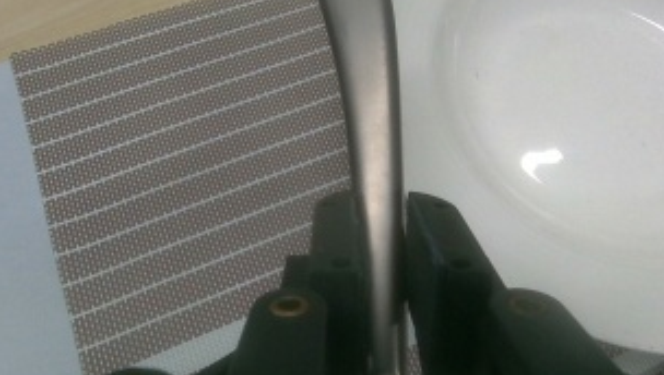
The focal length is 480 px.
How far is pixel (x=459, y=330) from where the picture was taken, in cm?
I'd say 7.6 cm.

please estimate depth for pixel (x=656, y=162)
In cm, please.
Depth: 19.4 cm.

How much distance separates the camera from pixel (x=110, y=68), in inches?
About 8.4 in from the camera.

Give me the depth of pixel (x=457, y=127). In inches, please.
It's about 7.4 in away.

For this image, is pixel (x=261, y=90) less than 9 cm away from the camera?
no

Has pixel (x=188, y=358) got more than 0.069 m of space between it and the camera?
yes

